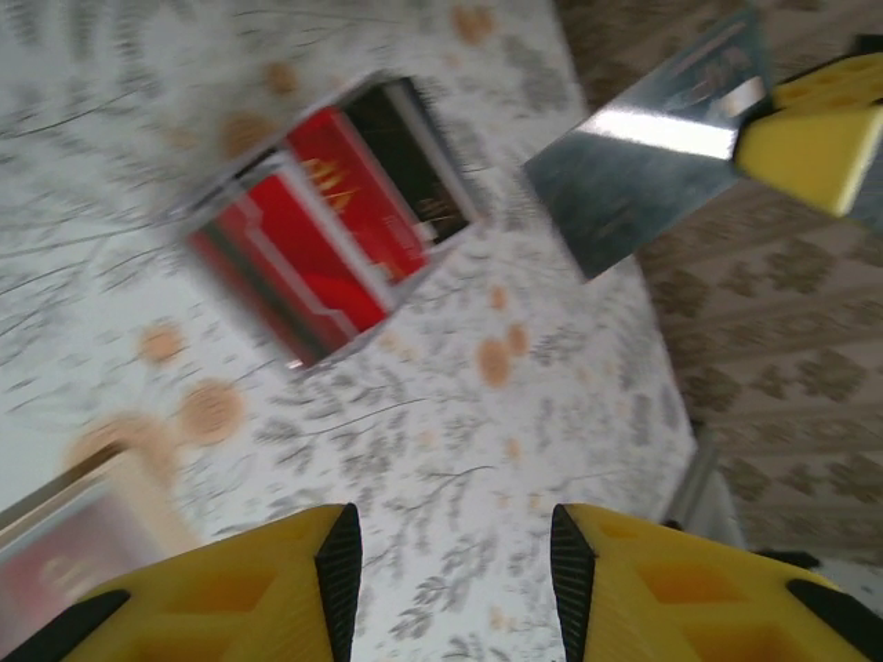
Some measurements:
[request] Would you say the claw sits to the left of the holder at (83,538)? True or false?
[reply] false
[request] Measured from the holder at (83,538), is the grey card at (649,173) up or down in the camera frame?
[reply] up
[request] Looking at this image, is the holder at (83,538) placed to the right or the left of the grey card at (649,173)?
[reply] left
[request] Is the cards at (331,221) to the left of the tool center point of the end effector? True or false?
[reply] true
